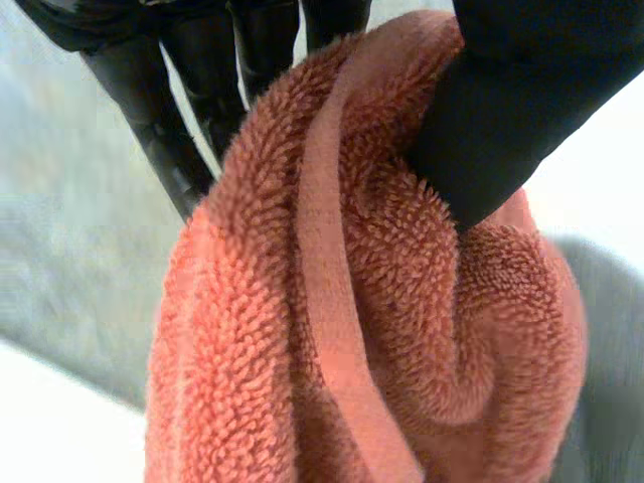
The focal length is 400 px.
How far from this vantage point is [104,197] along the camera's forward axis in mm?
464

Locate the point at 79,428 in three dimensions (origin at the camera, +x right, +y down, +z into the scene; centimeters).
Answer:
(-24.2, 18.2, 38.9)

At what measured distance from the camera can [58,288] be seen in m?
0.462

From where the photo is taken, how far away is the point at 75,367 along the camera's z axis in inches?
18.64

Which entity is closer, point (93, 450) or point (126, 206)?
point (93, 450)

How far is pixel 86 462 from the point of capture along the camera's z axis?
357mm

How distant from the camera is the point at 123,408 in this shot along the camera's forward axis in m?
0.459

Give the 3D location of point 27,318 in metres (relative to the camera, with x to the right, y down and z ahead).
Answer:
(-0.345, 0.086, 0.458)

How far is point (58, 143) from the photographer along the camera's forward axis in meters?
0.447

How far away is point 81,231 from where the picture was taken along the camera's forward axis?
18.19 inches

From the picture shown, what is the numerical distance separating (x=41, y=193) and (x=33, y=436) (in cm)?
25.8

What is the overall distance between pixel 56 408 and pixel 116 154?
0.281 m

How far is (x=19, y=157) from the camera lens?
0.439 m

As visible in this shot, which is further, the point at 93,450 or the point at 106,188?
the point at 106,188

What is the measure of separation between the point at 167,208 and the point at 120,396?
235 millimetres

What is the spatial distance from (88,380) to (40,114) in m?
0.312
